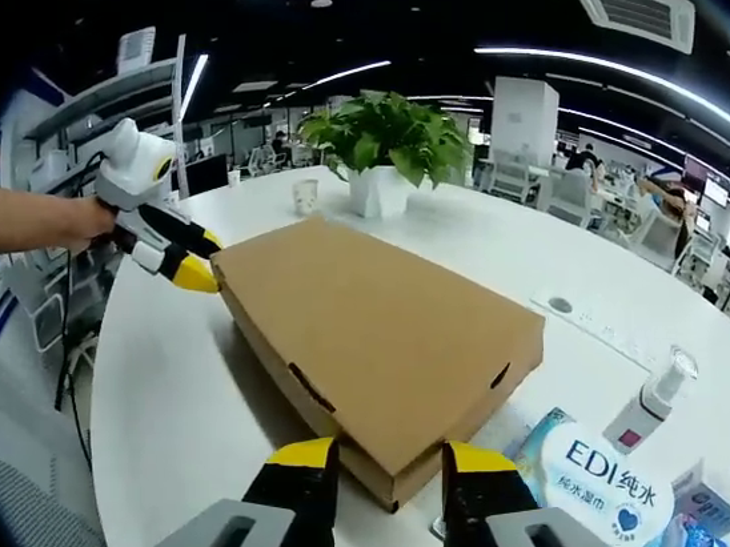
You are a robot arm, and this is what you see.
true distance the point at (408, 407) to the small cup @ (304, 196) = 26.1 in
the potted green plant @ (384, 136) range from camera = 20.8 in
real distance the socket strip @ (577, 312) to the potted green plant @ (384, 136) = 18.7 in
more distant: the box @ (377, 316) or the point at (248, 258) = the point at (248, 258)
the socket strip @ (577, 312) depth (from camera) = 12.6 in
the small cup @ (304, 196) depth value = 27.3 in
